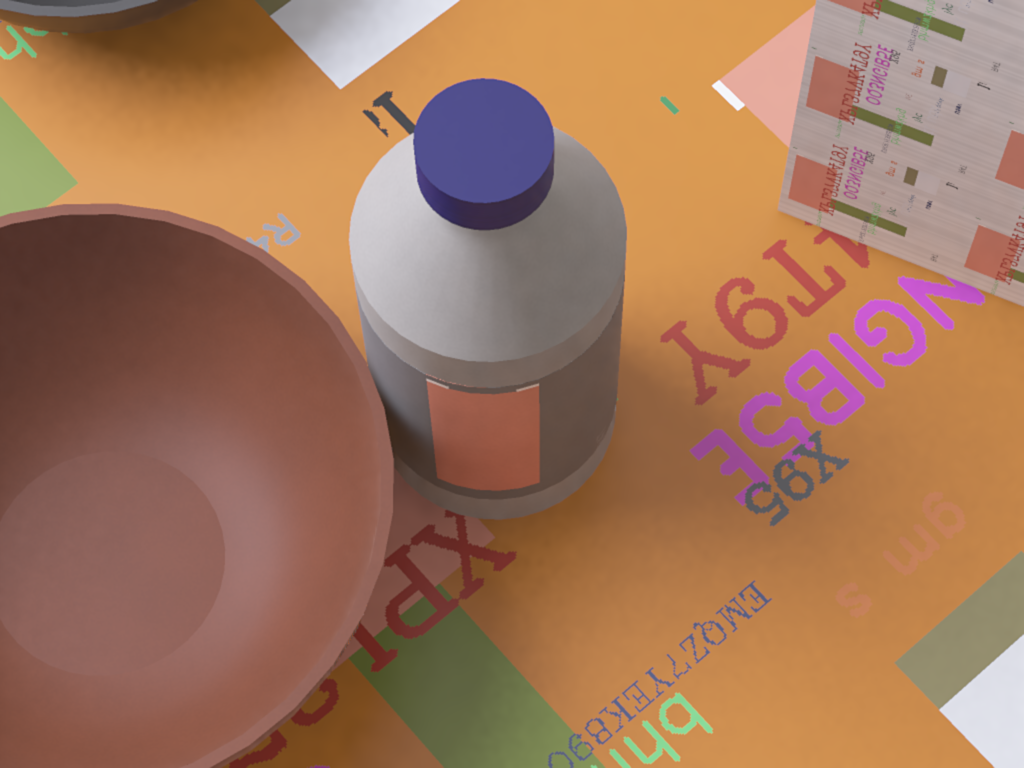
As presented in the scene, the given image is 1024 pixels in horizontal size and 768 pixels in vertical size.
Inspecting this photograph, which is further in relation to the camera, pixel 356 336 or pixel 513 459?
pixel 356 336

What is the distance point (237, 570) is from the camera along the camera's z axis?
65.1 cm

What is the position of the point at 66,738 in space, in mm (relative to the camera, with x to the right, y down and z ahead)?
(-110, 88, 627)

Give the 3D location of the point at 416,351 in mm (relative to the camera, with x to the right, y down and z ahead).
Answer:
(-22, -7, 572)

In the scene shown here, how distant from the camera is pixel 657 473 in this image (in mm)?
665

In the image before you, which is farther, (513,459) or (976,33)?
(513,459)

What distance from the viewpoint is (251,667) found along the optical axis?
63.3 cm

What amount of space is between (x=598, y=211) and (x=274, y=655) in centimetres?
14.6

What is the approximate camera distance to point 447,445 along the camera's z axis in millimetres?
618

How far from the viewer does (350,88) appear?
2.334 feet

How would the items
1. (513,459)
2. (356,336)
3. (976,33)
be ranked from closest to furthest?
(976,33) → (513,459) → (356,336)

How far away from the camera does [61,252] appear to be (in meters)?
0.646

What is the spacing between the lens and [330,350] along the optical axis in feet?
2.063

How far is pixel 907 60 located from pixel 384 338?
14.1 centimetres

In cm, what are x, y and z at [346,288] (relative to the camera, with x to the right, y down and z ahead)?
(-4.5, -2.6, 68.7)

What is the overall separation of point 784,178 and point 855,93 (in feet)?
0.187

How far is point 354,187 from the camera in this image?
0.699 metres

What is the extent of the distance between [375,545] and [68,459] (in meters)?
0.108

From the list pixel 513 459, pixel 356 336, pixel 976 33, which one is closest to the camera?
pixel 976 33

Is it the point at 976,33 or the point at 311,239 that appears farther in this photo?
the point at 311,239

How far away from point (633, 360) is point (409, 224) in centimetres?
13.6

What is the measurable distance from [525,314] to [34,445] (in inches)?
6.62

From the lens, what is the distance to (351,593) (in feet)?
2.015
